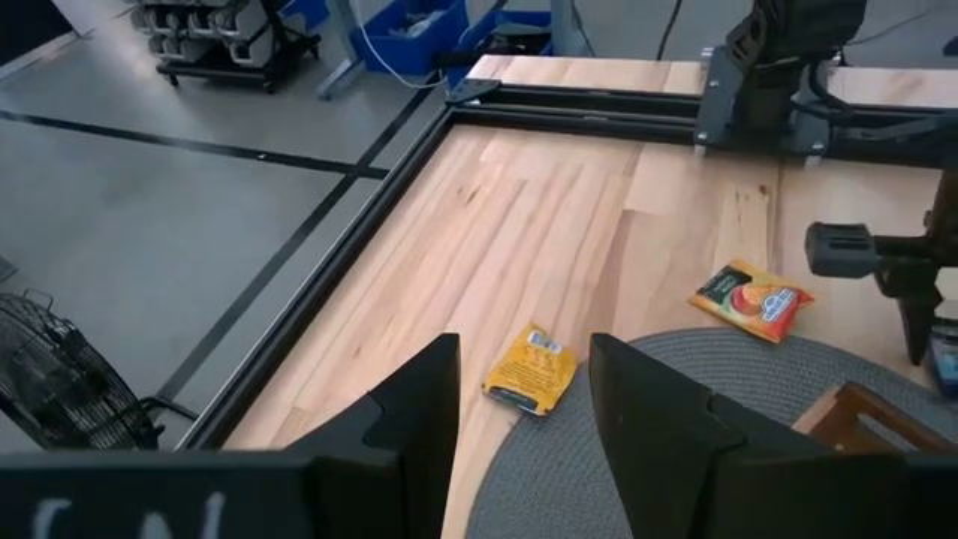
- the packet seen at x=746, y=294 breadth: 6.8cm.
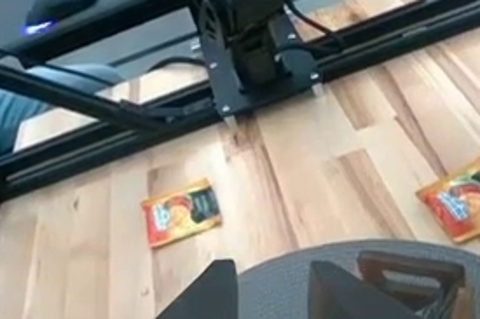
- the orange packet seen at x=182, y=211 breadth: 7.6cm.
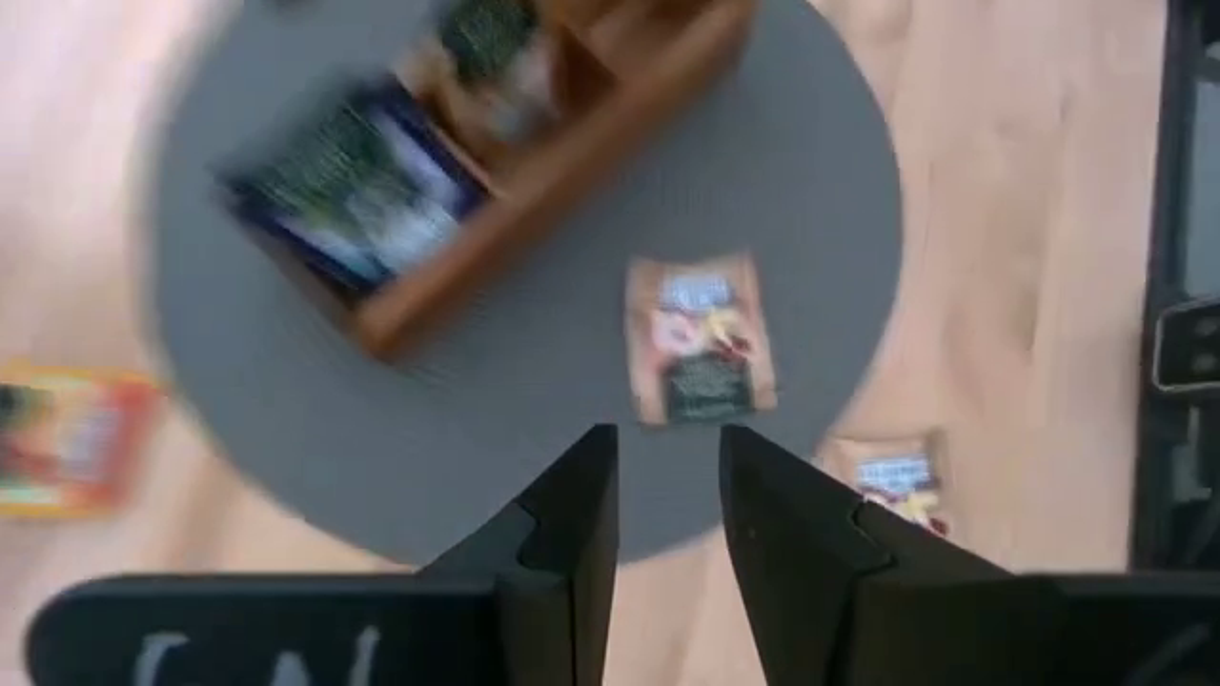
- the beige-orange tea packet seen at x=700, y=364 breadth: 6.6cm.
